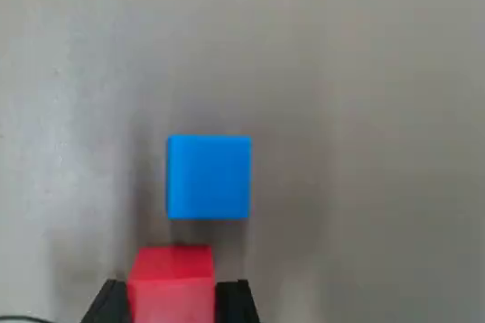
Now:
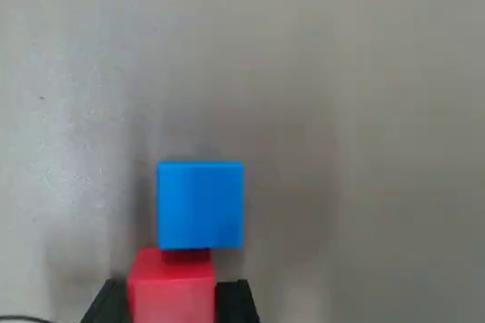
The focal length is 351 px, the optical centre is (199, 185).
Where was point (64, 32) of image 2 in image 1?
[81, 10]
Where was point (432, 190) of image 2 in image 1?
[428, 175]
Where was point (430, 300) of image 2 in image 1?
[424, 281]
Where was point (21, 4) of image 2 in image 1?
out of view
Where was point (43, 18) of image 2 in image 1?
out of view
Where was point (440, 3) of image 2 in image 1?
out of view
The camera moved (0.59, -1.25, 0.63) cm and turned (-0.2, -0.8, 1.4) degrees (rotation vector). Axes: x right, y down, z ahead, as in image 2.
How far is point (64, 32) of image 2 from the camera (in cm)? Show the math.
In image 1: (81, 10)
Lens distortion: small
Corrected for the turn = (81, 10) rotated by (0.2, 0.8, -1.4) degrees = (82, 12)
Shift in y = 12 - 32 = -20 px
Pixels from centre = 12 - 185 = -173 px
Depth = (focal length * move down - pixels from centre * move ahead) / shift = (351 * (-1.25) - (-173) * 0.63) / (-20) = (-438.75 - (-108.99)) / (-20) = -329.76 / (-20) = 16.5 cm
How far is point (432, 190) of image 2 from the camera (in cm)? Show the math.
In image 1: (428, 175)
Lens distortion: small
Corrected for the turn = (428, 175) rotated by (0.2, 0.8, -1.4) degrees = (435, 168)
Shift in y = 168 - 190 = -22 px
Pixels from centre = 168 - 185 = -17 px
Depth = (focal length * move down - pixels from centre * move ahead) / shift = (351 * (-1.25) - (-17) * 0.63) / (-22) = (-438.75 - (-10.71)) / (-22) = -428.04 / (-22) = 19.5 cm
